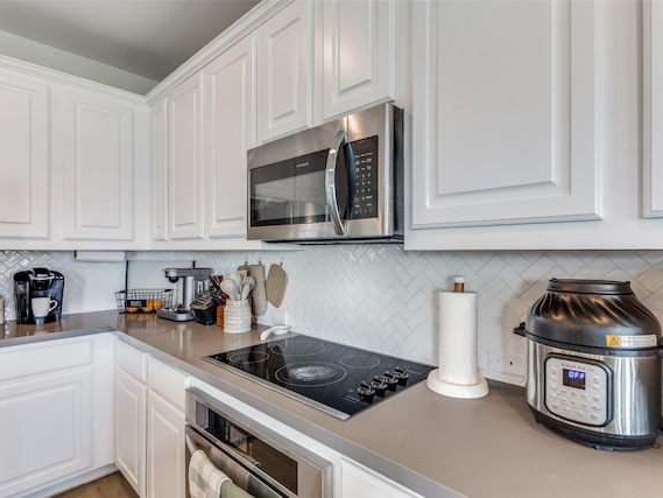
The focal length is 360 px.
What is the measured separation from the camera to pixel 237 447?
1.15 m

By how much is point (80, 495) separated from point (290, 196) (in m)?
2.10

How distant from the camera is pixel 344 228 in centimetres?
108

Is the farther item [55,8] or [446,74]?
[55,8]

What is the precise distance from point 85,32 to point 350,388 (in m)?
2.62

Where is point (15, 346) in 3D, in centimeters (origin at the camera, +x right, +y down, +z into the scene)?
(-156, 48, 178)

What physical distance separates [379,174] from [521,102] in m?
0.38

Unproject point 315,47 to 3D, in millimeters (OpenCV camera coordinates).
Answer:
(-58, -718, 1278)

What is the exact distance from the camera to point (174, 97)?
2.12m

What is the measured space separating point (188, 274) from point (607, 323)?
6.85 ft

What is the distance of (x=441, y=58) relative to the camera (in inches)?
36.7

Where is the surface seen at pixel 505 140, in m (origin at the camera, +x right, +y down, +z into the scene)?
(0.40, -0.25, 0.82)

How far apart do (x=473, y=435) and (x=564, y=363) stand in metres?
0.26

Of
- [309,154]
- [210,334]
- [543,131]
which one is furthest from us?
[210,334]

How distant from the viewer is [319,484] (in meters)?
0.85

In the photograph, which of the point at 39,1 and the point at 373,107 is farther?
the point at 39,1

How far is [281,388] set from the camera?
110 centimetres

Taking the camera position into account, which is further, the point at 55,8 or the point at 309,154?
the point at 55,8

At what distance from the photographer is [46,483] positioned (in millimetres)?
1881

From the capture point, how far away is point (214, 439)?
1225mm

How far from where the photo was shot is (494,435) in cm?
83

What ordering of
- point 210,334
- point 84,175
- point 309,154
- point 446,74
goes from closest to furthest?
point 446,74 → point 309,154 → point 210,334 → point 84,175

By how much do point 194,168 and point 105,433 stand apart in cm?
159
